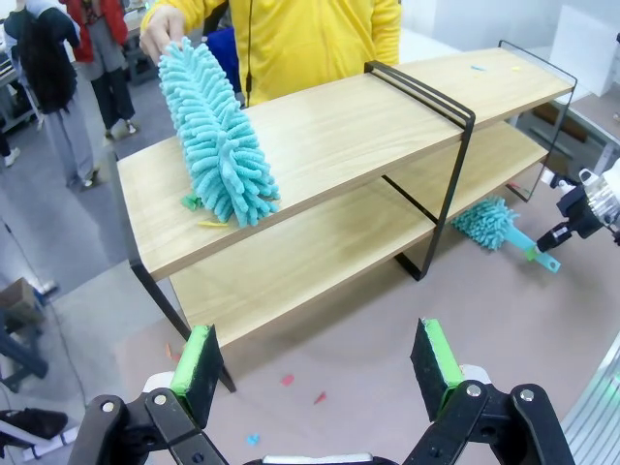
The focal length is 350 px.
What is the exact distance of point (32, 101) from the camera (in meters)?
2.850

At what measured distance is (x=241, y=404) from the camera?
0.523m

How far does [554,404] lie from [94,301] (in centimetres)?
194.3

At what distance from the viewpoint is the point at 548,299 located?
0.607 m

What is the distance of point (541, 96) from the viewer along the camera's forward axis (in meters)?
0.478

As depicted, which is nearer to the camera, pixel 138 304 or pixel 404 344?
pixel 404 344

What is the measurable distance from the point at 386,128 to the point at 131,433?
15.65 inches

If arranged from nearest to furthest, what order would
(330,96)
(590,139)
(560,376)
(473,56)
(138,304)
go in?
(330,96), (560,376), (473,56), (138,304), (590,139)

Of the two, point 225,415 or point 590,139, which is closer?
point 225,415

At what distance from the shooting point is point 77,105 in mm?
1902

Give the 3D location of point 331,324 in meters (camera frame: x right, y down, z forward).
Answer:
(0.039, 0.154, 0.614)

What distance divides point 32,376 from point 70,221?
1.102 metres

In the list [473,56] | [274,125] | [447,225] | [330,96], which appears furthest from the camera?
[447,225]

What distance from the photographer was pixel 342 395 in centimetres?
52.8

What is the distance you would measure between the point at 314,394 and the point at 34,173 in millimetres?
3216

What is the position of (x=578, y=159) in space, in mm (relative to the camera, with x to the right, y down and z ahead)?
(1984, -578, 2007)

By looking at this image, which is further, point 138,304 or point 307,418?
point 138,304

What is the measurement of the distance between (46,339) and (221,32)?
230.6 centimetres

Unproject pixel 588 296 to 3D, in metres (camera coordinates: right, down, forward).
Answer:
(0.620, 0.132, 0.599)

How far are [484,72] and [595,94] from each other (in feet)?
5.369

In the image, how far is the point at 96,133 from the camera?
8.885 ft

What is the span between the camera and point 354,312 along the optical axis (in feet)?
2.056

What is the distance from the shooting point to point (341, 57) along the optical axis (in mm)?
750
